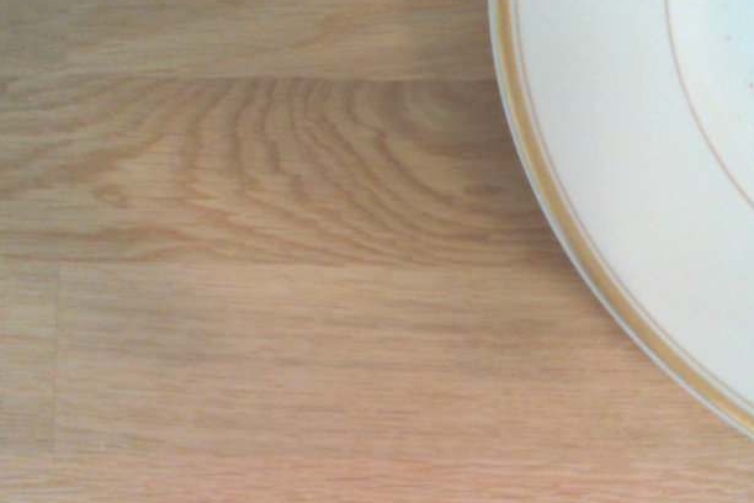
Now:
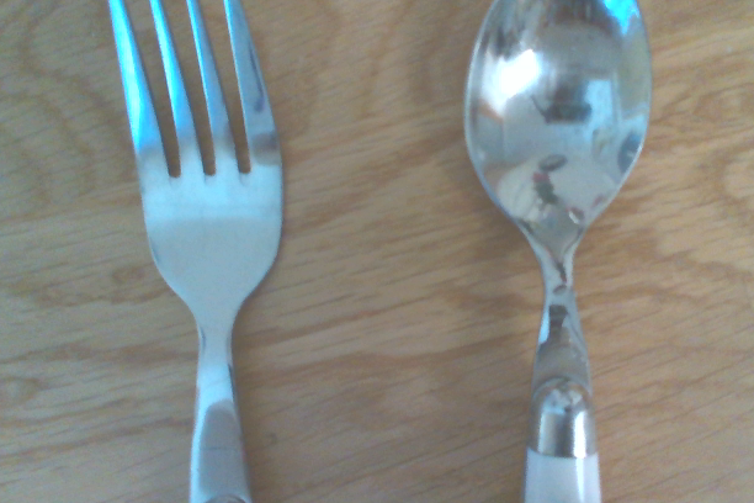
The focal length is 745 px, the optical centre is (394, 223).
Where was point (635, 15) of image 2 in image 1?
out of view
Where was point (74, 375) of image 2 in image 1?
out of view
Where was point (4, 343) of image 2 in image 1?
out of view
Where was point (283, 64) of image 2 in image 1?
out of view
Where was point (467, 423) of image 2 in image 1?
out of view
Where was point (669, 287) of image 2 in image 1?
out of view
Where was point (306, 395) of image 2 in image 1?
out of view
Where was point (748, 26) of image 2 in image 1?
out of view
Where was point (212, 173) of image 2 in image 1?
out of view
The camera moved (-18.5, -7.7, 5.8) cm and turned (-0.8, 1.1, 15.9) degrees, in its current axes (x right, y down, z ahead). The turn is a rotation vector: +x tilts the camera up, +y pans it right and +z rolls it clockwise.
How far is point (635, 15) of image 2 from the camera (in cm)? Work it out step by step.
In image 1: out of view, so can't triangulate
Depth by eye: about 13.6 cm
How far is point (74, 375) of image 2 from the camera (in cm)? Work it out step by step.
In image 1: out of view, so can't triangulate
Depth by eye: about 14.8 cm
